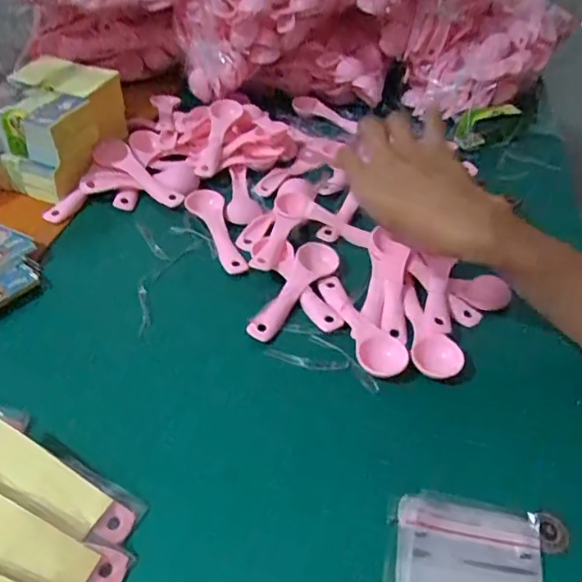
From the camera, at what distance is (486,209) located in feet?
1.097

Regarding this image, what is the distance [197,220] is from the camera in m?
0.512

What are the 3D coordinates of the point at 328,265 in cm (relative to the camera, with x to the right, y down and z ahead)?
(3.2, -2.2, 46.7)

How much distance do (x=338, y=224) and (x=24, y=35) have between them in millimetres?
430

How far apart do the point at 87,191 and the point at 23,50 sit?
23.6 cm

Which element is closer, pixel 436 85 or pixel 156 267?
pixel 156 267

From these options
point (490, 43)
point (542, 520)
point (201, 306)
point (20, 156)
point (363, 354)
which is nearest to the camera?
point (542, 520)

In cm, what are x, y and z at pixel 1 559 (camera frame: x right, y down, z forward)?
(-14.7, 13.6, 28.0)

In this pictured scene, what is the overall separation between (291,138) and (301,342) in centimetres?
27.7

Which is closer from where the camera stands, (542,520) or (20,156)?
(542,520)

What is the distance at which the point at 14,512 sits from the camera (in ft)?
0.954

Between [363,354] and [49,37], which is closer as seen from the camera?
[363,354]

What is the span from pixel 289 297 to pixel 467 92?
37.4 centimetres

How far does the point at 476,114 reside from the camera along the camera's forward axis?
599 millimetres

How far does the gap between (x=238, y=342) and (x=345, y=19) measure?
448 millimetres

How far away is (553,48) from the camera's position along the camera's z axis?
65.6cm

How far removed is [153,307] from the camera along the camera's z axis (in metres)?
0.444

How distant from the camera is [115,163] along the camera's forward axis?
550mm

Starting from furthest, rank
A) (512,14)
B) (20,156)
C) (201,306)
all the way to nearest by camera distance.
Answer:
(512,14) → (20,156) → (201,306)

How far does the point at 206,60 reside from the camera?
610 millimetres

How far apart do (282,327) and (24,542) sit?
8.67 inches

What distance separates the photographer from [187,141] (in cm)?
58.8

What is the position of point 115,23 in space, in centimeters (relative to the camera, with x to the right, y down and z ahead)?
(-20.3, -30.9, 63.6)
